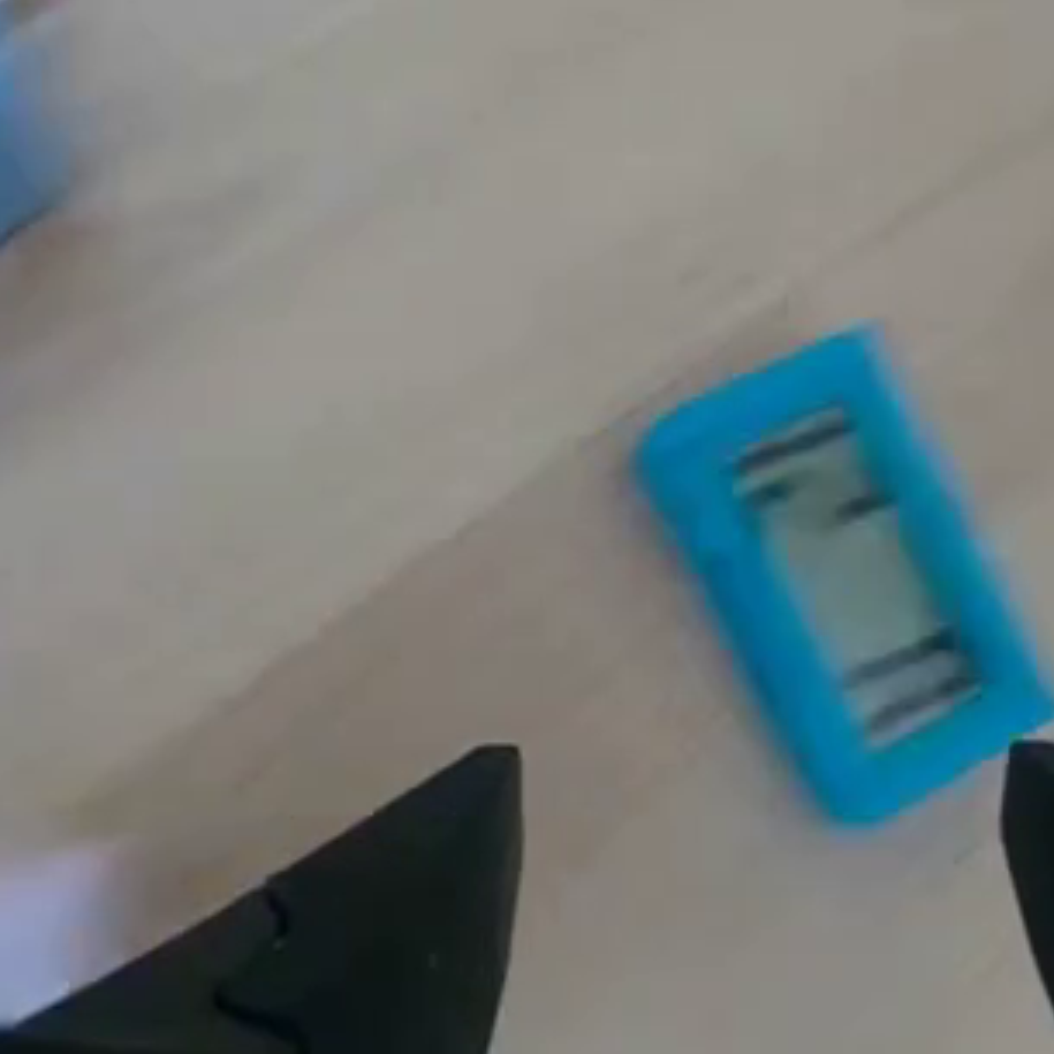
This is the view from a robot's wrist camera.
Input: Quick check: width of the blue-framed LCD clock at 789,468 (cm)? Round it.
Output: 4
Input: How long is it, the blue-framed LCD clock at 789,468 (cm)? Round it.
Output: 6
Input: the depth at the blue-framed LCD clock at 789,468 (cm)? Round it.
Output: 16
